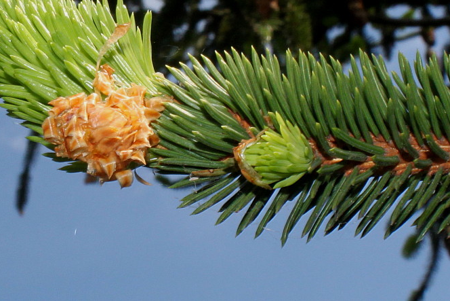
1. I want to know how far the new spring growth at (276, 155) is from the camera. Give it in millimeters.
168 mm
